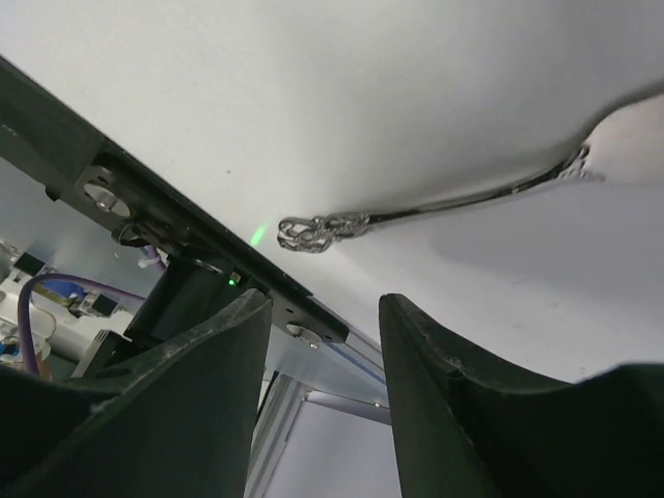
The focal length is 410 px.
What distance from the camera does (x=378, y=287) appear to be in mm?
215

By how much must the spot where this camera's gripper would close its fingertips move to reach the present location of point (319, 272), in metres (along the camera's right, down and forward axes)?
(-0.003, -0.004, 0.079)

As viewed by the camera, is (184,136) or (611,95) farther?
(184,136)

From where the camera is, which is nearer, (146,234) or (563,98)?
(563,98)

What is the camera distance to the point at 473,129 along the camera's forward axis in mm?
106

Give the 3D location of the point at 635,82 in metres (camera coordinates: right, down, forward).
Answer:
(0.062, -0.033, 0.082)

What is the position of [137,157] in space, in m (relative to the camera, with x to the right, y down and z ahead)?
(-0.093, -0.043, 0.196)

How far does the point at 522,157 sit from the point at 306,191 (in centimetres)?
8.2

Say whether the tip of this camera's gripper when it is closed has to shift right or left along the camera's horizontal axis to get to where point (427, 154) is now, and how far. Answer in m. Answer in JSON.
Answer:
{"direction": "right", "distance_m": 0.032}

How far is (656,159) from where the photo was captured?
0.303ft

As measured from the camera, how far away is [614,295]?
0.141 metres

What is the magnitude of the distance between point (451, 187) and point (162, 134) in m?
0.119

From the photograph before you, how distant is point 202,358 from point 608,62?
10.1 centimetres

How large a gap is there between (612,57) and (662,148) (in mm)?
26

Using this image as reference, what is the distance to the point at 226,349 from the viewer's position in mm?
91

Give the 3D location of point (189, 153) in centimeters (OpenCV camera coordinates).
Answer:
(-6.0, -4.0, 17.4)

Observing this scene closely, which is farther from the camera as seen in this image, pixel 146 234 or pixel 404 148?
pixel 146 234

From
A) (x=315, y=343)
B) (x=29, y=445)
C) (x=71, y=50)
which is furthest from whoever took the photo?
(x=315, y=343)

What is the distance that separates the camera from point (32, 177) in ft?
0.918

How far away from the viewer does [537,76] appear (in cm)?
8.8

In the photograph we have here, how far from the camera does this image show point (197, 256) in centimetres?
24.6

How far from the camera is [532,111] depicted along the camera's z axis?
0.314 ft

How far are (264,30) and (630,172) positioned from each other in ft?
0.323

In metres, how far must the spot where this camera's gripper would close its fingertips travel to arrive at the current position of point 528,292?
0.083

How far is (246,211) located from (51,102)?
10.0 centimetres

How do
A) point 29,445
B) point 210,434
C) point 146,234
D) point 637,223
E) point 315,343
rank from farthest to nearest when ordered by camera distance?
point 315,343
point 146,234
point 637,223
point 210,434
point 29,445

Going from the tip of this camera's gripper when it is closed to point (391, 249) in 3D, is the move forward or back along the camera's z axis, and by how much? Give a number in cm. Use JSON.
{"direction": "forward", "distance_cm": 2.6}
